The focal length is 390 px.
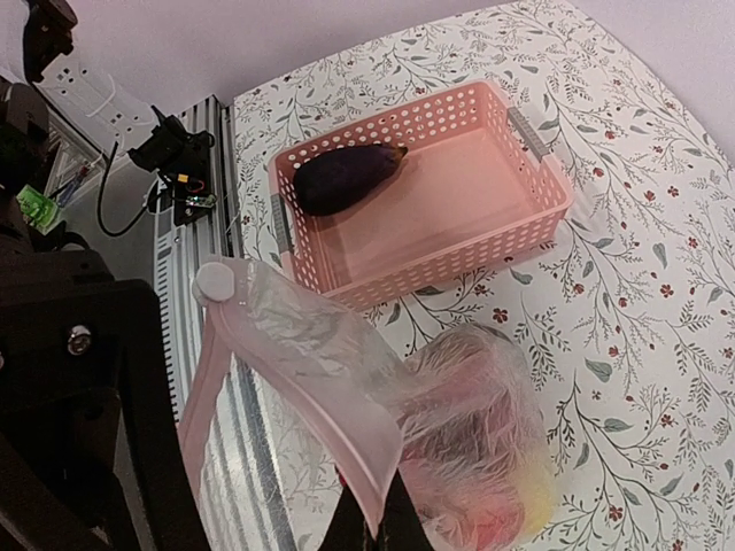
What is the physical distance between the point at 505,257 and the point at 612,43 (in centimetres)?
48.8

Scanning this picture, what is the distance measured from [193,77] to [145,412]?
0.790 metres

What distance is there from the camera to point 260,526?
35.7 centimetres

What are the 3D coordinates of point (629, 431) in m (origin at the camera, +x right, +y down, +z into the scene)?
(0.258, 0.157, 0.306)

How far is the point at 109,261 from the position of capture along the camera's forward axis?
1.924ft

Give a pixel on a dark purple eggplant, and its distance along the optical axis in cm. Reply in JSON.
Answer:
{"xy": [341, 176], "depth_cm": 43.9}

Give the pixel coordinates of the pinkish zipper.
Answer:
(300,392)

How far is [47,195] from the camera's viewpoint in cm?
79.1

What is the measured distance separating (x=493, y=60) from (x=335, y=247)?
40.5cm

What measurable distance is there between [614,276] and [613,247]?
0.117ft

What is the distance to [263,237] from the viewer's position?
51.3 centimetres

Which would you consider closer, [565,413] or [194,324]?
[565,413]

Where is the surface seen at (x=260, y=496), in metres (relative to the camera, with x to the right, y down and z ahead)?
(-0.121, 0.247, 0.373)

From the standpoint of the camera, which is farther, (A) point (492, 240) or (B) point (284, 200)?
(B) point (284, 200)

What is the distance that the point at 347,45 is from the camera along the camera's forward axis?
685 mm

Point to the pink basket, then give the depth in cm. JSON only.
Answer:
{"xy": [541, 173], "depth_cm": 37.6}

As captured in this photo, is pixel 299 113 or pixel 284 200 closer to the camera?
pixel 284 200

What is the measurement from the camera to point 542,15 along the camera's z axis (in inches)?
22.79

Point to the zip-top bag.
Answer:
(482, 435)

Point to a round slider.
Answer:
[213, 282]

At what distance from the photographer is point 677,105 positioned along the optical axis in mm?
434

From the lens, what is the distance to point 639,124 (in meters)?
0.438
